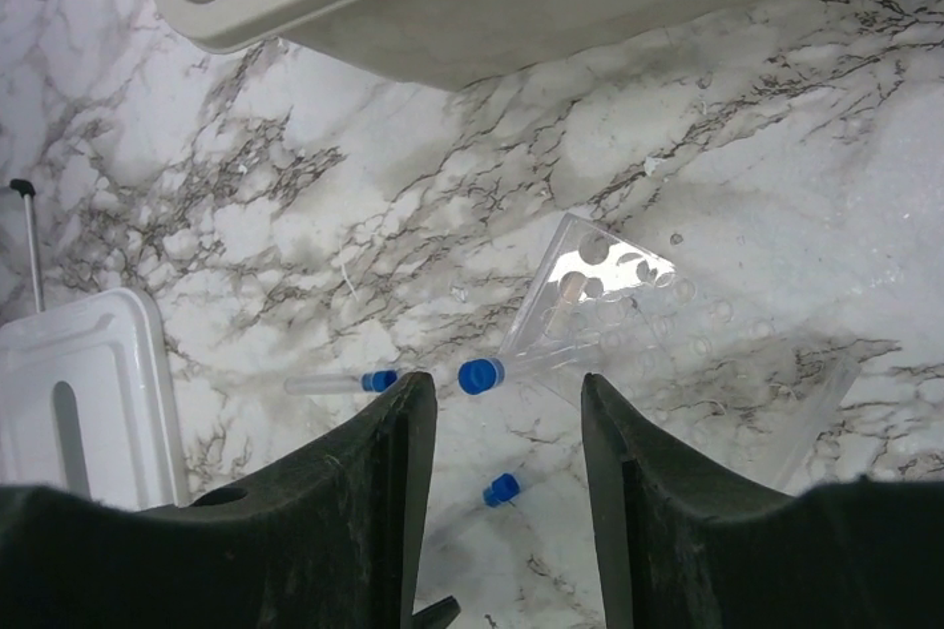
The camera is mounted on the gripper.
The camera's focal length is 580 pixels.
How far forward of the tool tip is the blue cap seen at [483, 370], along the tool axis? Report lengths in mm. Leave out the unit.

42

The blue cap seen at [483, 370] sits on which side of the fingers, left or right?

left

